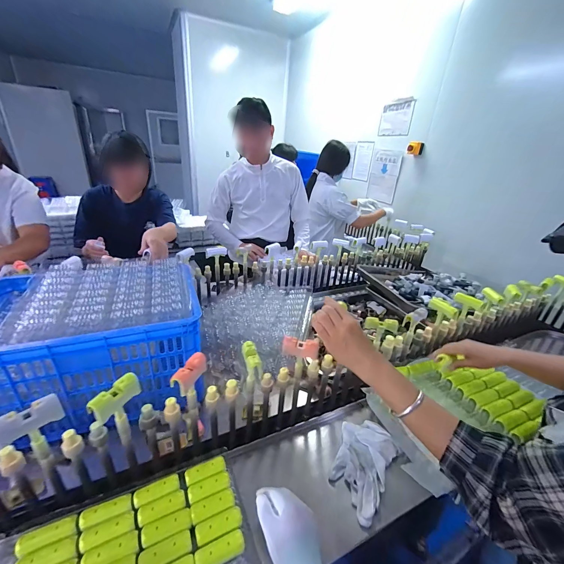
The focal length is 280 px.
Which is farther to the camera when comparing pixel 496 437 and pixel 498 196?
pixel 498 196

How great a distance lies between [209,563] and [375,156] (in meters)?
2.648

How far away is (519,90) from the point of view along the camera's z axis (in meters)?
1.607

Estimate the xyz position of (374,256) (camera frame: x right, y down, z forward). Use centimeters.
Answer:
(48.5, -13.3, 145.2)

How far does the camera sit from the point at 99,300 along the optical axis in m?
0.649

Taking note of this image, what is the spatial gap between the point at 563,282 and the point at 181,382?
4.575 ft

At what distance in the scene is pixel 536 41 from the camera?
1.463 metres

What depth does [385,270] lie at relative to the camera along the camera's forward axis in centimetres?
142.2

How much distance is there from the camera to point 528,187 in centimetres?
162.5

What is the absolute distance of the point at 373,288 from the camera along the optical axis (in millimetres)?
1208

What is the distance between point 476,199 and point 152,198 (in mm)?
2082

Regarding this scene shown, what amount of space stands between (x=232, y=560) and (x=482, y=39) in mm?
2556

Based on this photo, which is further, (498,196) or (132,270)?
(498,196)

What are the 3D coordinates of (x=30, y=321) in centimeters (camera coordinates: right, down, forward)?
(-51.1, 8.0, 56.3)

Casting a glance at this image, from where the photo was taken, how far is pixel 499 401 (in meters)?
0.672

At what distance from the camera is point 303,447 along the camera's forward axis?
0.658m

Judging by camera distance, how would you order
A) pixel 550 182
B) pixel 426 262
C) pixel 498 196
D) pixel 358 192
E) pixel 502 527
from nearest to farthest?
pixel 502 527 < pixel 550 182 < pixel 498 196 < pixel 426 262 < pixel 358 192

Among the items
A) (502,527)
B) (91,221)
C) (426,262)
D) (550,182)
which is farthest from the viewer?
(426,262)

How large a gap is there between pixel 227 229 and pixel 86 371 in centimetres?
110.1

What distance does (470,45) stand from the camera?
1.680 meters

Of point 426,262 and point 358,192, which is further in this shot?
point 358,192

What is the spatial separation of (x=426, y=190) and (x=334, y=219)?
94.4cm

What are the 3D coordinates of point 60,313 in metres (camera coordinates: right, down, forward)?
(-0.484, 0.068, 0.603)
